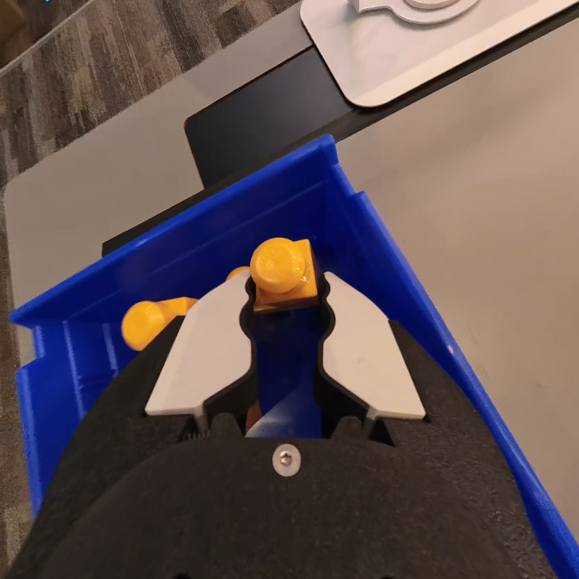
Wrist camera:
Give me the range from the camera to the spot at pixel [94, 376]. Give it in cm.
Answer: Depth: 16.9 cm.
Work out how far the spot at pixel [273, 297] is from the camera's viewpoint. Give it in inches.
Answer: Approximately 5.2 in.
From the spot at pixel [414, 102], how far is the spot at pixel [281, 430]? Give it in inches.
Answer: Close to 12.1 in.
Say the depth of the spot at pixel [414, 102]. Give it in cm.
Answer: Its depth is about 21.7 cm.
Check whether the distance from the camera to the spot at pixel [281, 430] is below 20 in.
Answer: Yep
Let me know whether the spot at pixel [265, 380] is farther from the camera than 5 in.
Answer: Yep
